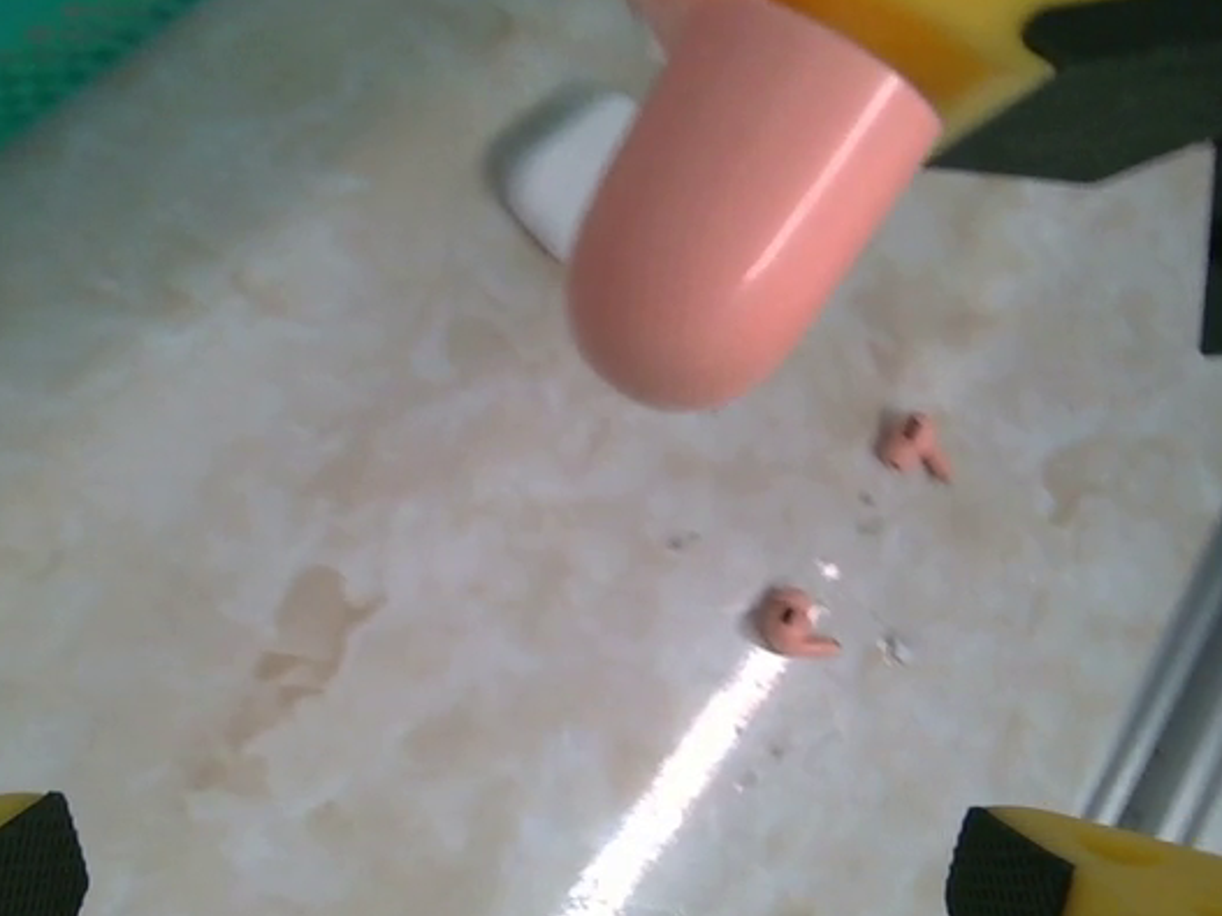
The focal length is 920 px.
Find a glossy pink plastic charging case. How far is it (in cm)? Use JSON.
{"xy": [773, 147], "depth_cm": 6.4}
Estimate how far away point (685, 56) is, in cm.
6.7
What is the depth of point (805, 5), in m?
0.093
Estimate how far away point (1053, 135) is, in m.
0.101
